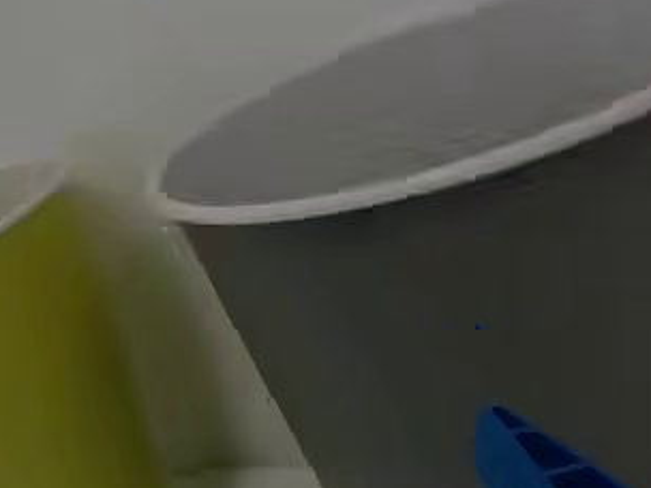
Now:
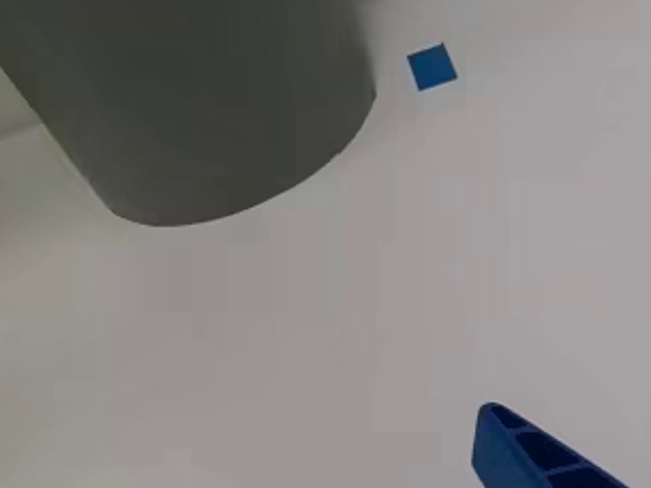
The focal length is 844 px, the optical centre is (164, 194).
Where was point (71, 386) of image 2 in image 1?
out of view
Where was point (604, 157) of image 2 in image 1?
out of view
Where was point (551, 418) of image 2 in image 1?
out of view
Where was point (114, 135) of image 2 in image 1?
out of view
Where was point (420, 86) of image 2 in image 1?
out of view
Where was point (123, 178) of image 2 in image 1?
out of view
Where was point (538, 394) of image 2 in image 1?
out of view
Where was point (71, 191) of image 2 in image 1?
out of view
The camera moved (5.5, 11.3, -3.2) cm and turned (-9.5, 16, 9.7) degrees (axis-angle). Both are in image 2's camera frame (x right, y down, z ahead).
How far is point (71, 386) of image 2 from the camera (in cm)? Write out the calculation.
Same point in image 1: out of view, so can't triangulate
Estimated depth ≈ 33.9 cm
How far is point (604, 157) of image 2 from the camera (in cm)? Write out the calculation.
Same point in image 1: out of view, so can't triangulate
Estimated depth ≈ 31.6 cm
